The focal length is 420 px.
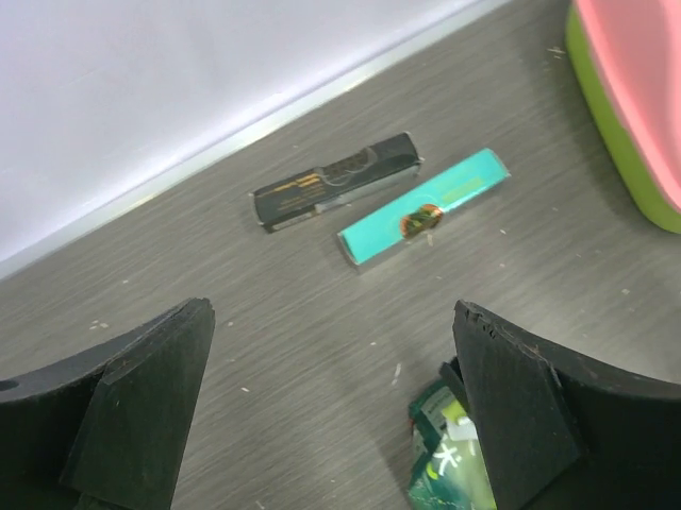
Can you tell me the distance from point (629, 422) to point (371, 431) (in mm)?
392

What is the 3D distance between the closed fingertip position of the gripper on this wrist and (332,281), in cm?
31.8

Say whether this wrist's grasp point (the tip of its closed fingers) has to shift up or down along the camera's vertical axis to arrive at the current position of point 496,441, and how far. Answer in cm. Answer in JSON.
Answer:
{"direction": "down", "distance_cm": 3.1}

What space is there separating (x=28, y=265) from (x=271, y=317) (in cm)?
32.0

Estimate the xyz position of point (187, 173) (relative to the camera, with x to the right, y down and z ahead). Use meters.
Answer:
(-0.194, -0.106, 0.526)

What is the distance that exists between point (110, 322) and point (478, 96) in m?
0.517

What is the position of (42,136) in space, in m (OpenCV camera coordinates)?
(-0.302, -0.122, 0.416)

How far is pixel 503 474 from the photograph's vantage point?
0.105 m

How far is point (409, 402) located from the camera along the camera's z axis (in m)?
0.425

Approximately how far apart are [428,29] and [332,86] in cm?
15.3

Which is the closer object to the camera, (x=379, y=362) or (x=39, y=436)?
(x=39, y=436)

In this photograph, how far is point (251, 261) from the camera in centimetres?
48.2

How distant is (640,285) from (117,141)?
59.2 cm

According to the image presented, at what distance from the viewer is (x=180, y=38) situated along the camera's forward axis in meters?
0.406

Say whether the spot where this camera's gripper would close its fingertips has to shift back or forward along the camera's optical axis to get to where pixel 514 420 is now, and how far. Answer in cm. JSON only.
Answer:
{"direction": "back", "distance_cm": 5.1}

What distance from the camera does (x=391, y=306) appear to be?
1.489 feet

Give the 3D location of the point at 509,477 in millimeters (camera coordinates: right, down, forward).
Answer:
(41, 55, 102)

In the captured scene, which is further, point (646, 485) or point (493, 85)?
point (493, 85)

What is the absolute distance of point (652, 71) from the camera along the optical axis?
38.0 cm

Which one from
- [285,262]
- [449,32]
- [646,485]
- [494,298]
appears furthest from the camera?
[449,32]

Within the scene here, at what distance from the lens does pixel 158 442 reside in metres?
0.103

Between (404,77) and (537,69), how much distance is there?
16.6cm

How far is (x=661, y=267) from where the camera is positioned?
0.439 metres

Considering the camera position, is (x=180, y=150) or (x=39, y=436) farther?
(x=180, y=150)

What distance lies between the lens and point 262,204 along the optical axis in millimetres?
448

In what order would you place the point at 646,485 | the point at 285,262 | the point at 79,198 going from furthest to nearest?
the point at 79,198
the point at 285,262
the point at 646,485

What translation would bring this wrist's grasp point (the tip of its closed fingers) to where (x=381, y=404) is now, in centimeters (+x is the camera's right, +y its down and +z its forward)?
(4.4, 13.2, 27.7)
